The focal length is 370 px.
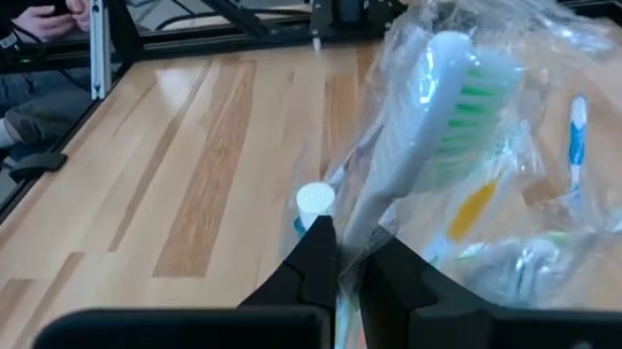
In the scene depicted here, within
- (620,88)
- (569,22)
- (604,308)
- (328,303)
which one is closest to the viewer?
(328,303)

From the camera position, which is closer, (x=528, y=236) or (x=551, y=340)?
(x=551, y=340)

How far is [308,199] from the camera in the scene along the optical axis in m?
0.213

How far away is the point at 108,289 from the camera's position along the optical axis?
296 mm

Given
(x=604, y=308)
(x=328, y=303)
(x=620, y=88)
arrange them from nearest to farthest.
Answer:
(x=328, y=303), (x=604, y=308), (x=620, y=88)

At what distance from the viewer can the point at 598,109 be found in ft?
1.246

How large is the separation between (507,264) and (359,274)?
22.6cm

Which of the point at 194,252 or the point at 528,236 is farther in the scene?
the point at 194,252

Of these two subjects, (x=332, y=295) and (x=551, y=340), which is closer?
(x=551, y=340)

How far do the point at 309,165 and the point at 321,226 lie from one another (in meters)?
0.277

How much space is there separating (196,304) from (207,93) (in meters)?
0.304

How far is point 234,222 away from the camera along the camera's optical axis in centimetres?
33.0

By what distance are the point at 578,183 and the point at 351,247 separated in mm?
312

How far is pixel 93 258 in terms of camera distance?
0.320 metres

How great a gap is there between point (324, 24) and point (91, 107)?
34.9cm

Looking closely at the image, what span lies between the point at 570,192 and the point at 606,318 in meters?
0.331

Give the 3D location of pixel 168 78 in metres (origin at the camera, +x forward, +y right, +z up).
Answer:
(0.543, -0.208, 0.140)

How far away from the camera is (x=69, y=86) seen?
3.321 ft

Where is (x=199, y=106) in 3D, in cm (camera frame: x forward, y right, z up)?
(47.7, -14.2, 8.7)

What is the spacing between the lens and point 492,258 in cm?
27.1

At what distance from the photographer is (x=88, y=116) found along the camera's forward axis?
0.492 m

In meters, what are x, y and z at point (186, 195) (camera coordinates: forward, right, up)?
(0.362, -0.121, -0.020)

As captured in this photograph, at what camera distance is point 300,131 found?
1.358 ft
